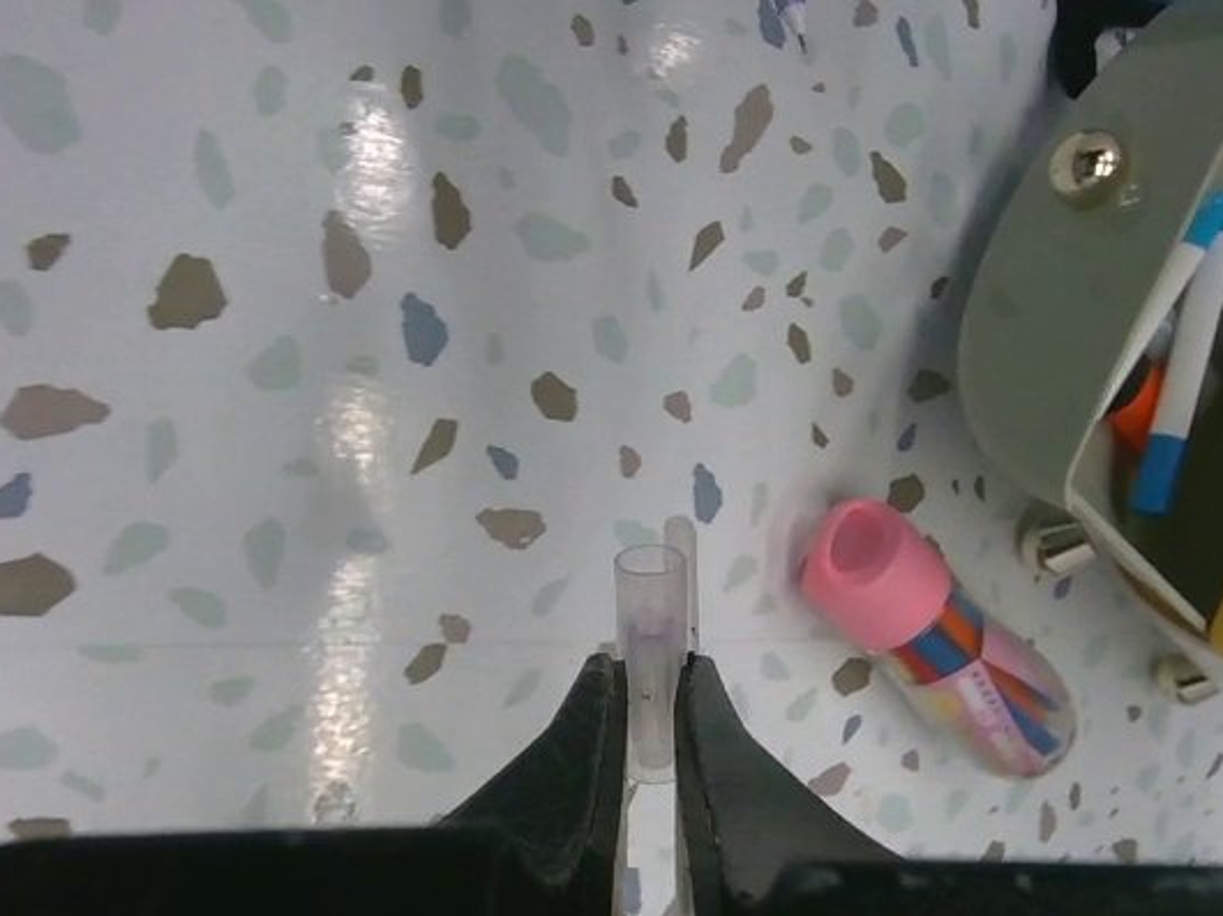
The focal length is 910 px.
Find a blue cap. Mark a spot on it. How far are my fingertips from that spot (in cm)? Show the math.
Where the fingertips would meet: at (651, 677), depth ~ 14.9 cm
Blue cap: at (1161, 451), depth ~ 33.2 cm
Forward = object depth - fingertip depth = 33.2 - 14.9 = 18.3 cm
Right of the fingertips ~ 18.6 cm
Down from the fingertips ~ -6.1 cm
Total distance = sqrt(forward**2 + right**2 + down**2) = sqrt(18.3**2 + 18.6**2 + (-6.1)**2) = 26.8 cm
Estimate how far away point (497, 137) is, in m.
0.246
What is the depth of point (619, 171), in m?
0.265
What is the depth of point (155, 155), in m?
0.208
